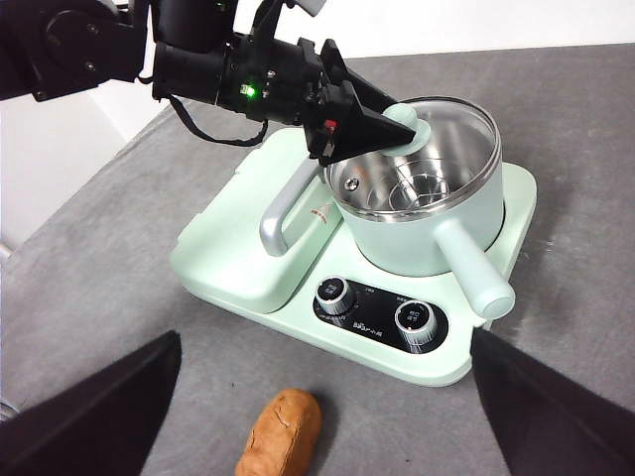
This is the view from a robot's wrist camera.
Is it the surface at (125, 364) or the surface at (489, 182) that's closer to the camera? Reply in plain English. Out of the surface at (125, 364) and the surface at (489, 182), closest to the camera is the surface at (125, 364).
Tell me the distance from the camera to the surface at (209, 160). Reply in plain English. In camera coordinates, the surface at (209, 160) has a depth of 80 centimetres.
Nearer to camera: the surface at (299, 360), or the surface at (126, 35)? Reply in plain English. Measured from the camera, the closer of the surface at (299, 360) and the surface at (126, 35) is the surface at (126, 35).
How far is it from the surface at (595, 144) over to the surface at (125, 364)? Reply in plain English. The distance of the surface at (595, 144) from the surface at (125, 364) is about 57 centimetres.
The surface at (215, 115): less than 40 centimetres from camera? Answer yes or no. no
